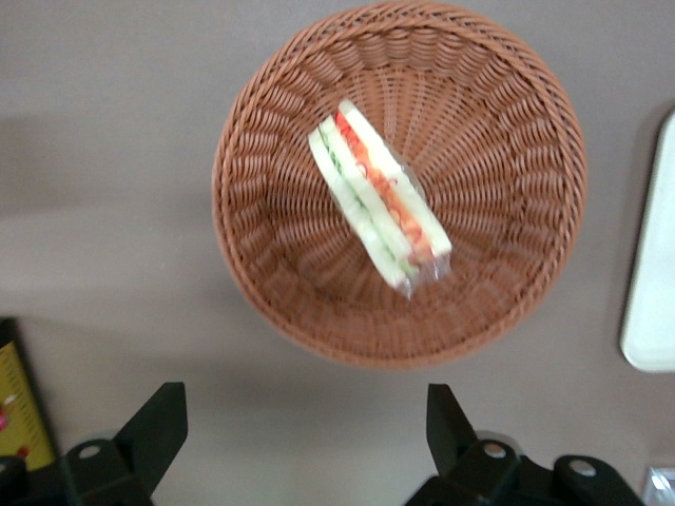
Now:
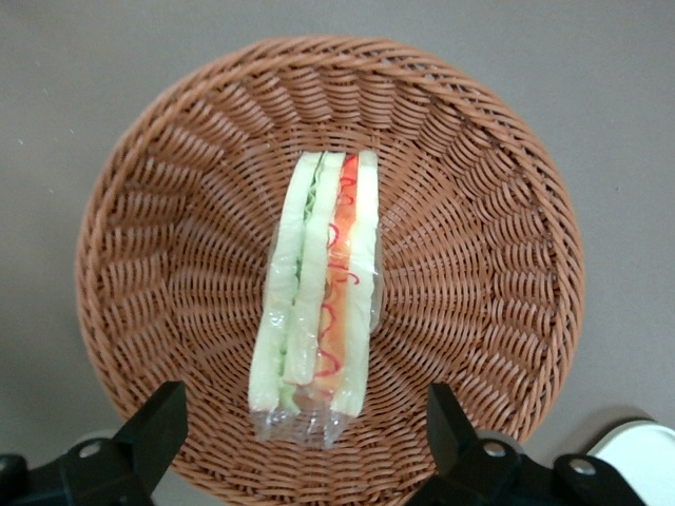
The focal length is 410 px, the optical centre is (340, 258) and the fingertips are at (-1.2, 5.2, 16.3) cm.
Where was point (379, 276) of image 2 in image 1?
[405, 168]
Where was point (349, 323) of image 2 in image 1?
[408, 205]
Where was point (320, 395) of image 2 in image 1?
[422, 253]
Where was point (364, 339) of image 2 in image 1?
[424, 208]
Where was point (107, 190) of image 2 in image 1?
[223, 220]
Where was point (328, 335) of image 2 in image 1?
[403, 221]
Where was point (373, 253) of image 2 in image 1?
[393, 158]
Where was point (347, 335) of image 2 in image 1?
[412, 212]
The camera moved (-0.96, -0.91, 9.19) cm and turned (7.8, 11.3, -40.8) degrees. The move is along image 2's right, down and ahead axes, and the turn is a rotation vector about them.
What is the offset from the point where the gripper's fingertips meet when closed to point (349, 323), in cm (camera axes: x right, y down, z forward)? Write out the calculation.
In image 1: (408, 205)
Lens distortion: small
Corrected for the turn = (408, 205) rotated by (-7.8, -11.3, 40.8) degrees = (332, 286)
Parallax in y = 286 - 323 = -37 px
Pixels from centre = 286 - 258 = 28 px
Depth = (focal length · move down - pixels from centre · move ahead) / parallax = (410 · (-0.91) - 28 · 9.19) / (-37) = (-373.1 - 257.32) / (-37) = -630.42 / (-37) = 17.0 cm
Right of the camera = (x - centre x) · depth / focal length = (349 - 340) · 17.0 / 410 = 0.4 cm
Down from the camera = (y - centre y) · depth / focal length = (323 - 258) · 17.0 / 410 = 2.7 cm
From the fingertips = (right, down, depth) - fingertips = (0.4, 2.7, 17.0) - (-1.2, 5.2, 16.3) = (1.6, -2.5, 0.7) cm
Would the fingertips close on that exact spot? no
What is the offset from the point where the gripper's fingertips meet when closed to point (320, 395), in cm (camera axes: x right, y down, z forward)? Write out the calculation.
In image 1: (422, 253)
Lens distortion: small
Corrected for the turn = (422, 253) rotated by (-7.8, -11.3, 40.8) degrees = (311, 331)
Parallax in y = 331 - 395 = -64 px
Pixels from centre = 331 - 258 = 73 px
Depth = (focal length · move down - pixels from centre · move ahead) / parallax = (410 · (-0.91) - 73 · 9.19) / (-64) = (-373.1 - 670.87) / (-64) = -1043.97 / (-64) = 16.3 cm
Right of the camera = (x - centre x) · depth / focal length = (320 - 340) · 16.3 / 410 = -0.8 cm
Down from the camera = (y - centre y) · depth / focal length = (395 - 258) · 16.3 / 410 = 5.4 cm
From the fingertips = (right, down, depth) - fingertips = (-0.8, 5.4, 16.3) - (-1.2, 5.2, 16.3) = (0.4, 0.2, 0.0) cm
Would the fingertips close on that exact spot? yes
